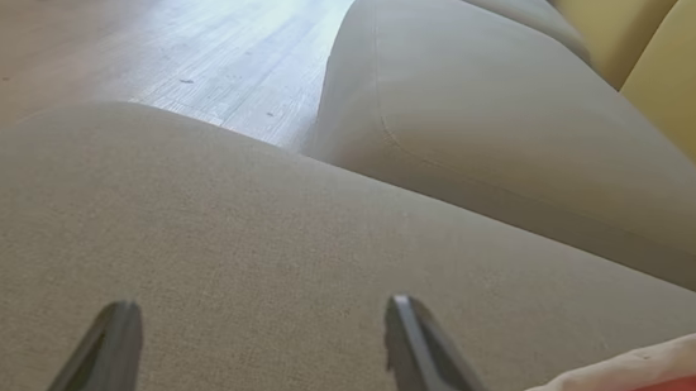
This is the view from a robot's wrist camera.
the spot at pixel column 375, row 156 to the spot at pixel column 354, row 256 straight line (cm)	36.0
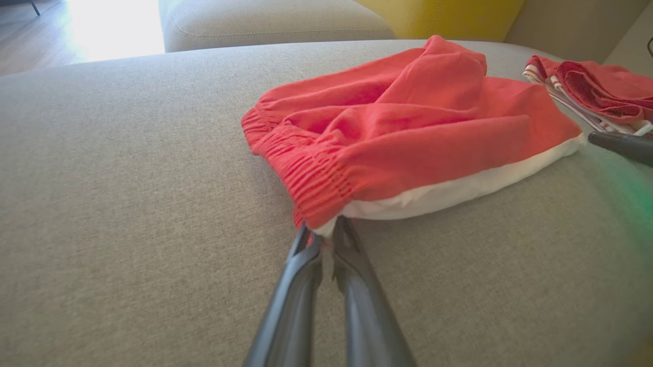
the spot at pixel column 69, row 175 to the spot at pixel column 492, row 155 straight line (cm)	27.0
